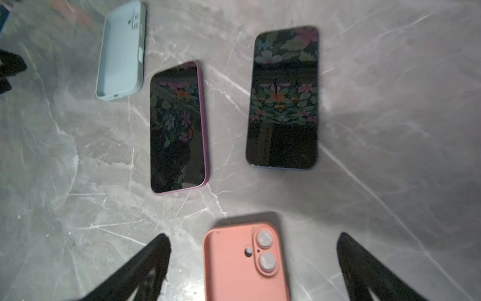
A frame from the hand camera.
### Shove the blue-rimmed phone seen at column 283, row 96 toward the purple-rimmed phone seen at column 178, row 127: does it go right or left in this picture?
left

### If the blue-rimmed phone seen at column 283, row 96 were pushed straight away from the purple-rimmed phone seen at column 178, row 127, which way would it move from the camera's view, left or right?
right

